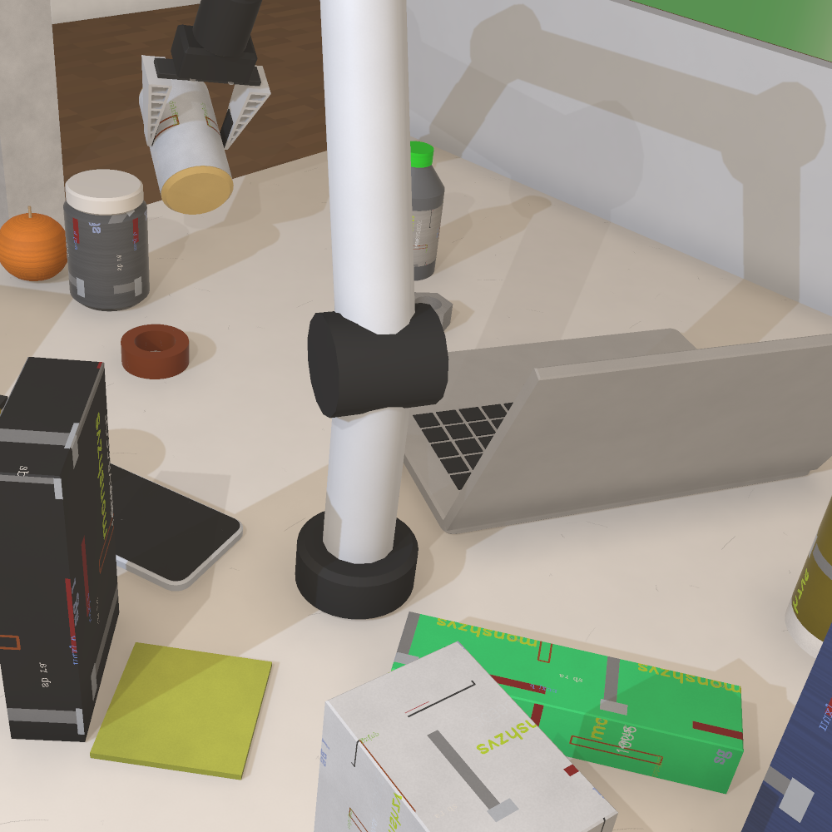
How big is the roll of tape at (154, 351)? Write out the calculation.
True span ≈ 5.1 cm
Endpoints: (121, 351), (188, 351)
Span in the image = 188 - 121 = 67 px
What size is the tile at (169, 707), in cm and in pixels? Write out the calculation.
True span ≈ 8.0 cm
Endpoints: (112, 699), (257, 721)
Span in the image = sqrt((257 - 112)^2 + (721 - 699)^2) = 147 px
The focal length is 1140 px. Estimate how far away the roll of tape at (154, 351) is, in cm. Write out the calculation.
Distance from the camera = focal length * true span / span in the image = 1140 * 5.1 / 67 = 86.8 cm
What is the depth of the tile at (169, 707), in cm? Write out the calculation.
Distance from the camera = focal length * true span / span in the image = 1140 * 8.0 / 147 = 62.0 cm
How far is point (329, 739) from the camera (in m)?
0.443
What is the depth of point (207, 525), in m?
0.739
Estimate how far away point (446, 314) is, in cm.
98.5
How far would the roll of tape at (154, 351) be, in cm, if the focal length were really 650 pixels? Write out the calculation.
Distance from the camera = focal length * true span / span in the image = 650 * 5.1 / 67 = 49.5 cm
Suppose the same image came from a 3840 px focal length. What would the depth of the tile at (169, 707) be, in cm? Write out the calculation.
Distance from the camera = focal length * true span / span in the image = 3840 * 8.0 / 147 = 209.0 cm
